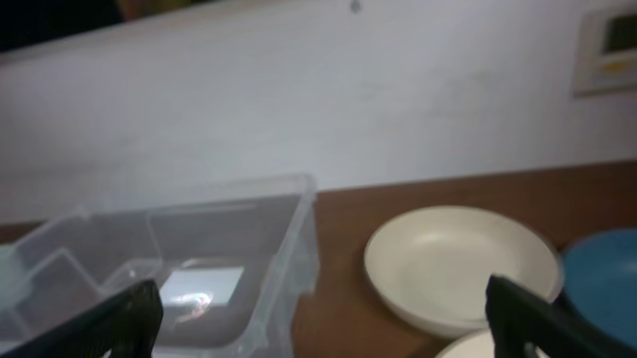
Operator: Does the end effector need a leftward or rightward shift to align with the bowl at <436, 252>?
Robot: right
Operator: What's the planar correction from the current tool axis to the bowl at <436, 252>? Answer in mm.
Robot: 167 mm right, 211 mm down
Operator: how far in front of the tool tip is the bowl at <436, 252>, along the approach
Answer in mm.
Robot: approx. 297 mm
